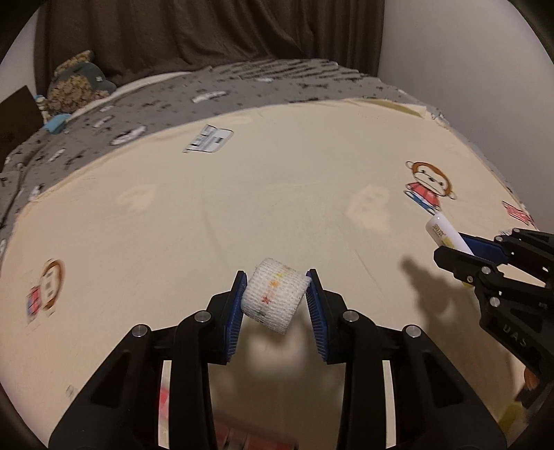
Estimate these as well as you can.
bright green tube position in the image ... bright green tube not visible
white gauze roll in view ... YES
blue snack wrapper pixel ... blue snack wrapper not found
camera range gap the spot at pixel [355, 117] over the spot at pixel [290, 348] (millimetres) ... 231
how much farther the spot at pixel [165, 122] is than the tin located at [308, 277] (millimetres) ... not found
